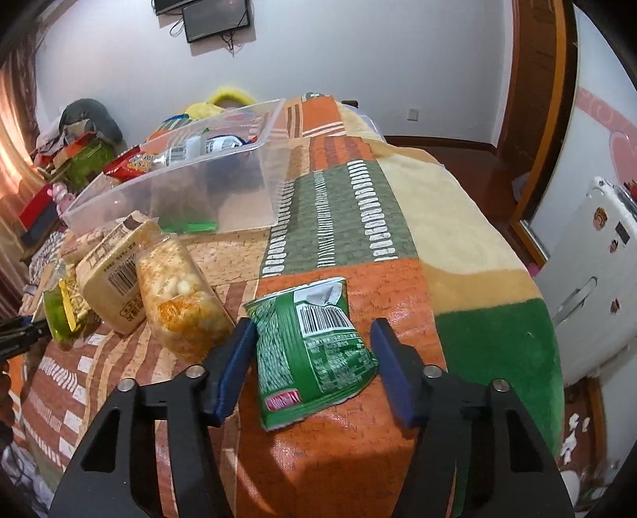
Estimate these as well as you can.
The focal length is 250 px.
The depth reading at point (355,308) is 123 millimetres.
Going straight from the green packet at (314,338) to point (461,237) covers 131 millimetres.
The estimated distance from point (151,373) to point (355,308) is 121 millimetres.
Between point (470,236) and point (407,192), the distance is 63 millimetres.
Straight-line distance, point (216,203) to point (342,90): 1563 millimetres.
